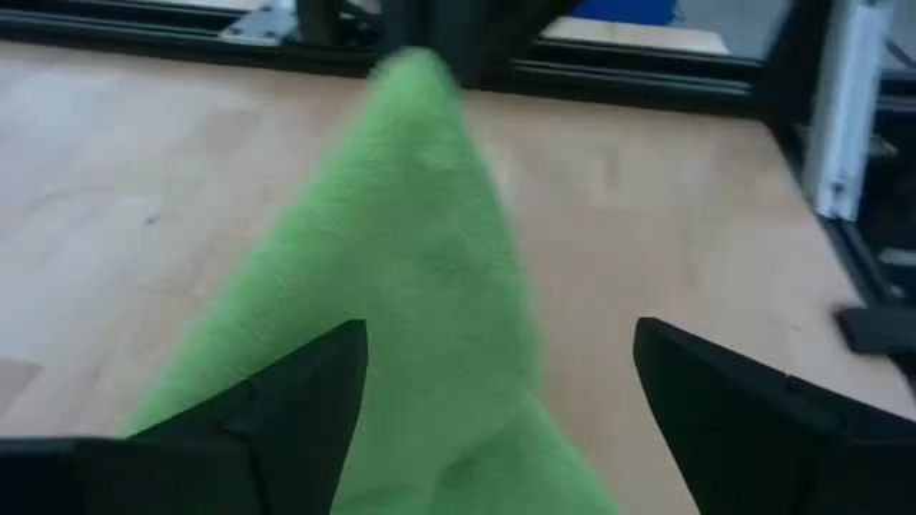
Measured from the fingertips, the towel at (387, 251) is 39 mm away.
